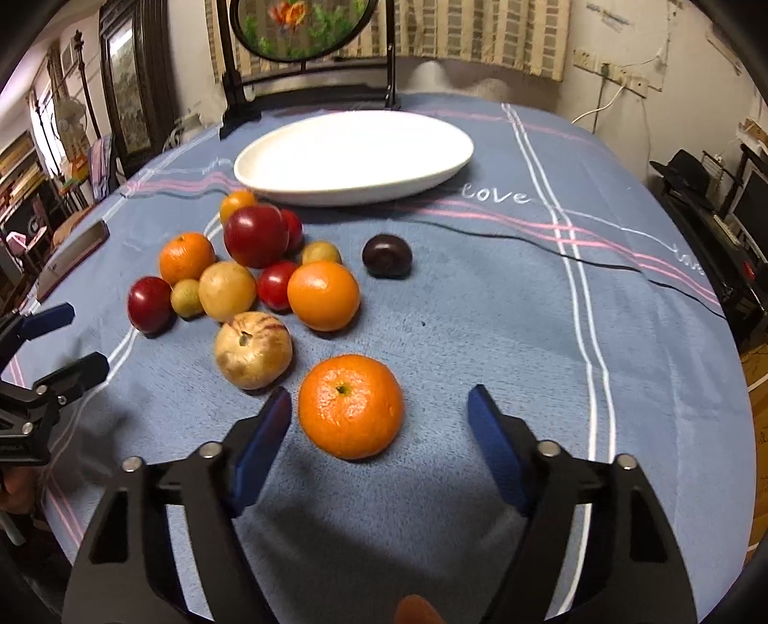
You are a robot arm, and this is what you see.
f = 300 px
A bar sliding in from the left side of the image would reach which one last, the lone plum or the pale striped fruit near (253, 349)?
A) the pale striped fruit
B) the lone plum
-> B
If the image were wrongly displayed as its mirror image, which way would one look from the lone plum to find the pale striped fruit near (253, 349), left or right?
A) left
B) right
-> B
